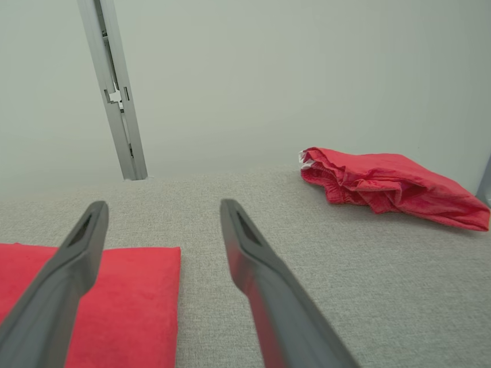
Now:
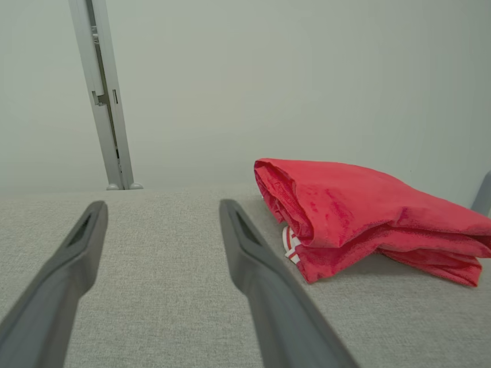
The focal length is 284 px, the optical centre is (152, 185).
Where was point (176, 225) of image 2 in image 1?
[199, 203]
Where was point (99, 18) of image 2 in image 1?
[107, 18]
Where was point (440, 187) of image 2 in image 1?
[448, 162]
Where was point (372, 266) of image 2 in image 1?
[388, 225]
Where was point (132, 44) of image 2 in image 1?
[140, 41]
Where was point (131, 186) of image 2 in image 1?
[145, 179]
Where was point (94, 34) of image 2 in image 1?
[103, 34]
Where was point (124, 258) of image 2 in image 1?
[155, 234]
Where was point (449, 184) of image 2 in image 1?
[457, 158]
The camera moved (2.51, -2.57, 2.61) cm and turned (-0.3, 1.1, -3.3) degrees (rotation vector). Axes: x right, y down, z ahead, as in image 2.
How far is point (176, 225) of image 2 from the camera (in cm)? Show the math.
Same point in image 1: (199, 203)
Lens distortion: small
With the camera's turn undone = (199, 203) rotated by (0.3, -1.1, 3.3) degrees = (192, 204)
Shift in y = 204 - 225 = -21 px
Pixels from centre = 204 - 185 = 19 px
Depth = (focal length * move down - pixels from centre * move ahead) / shift = (284 * (-2.57) - 19 * 2.61) / (-21) = (-729.88 - 49.59) / (-21) = -779.47 / (-21) = 37.1 cm
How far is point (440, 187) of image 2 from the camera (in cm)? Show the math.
Same point in image 1: (448, 162)
Lens distortion: too large to triangulate
Estimated depth: about 71.1 cm
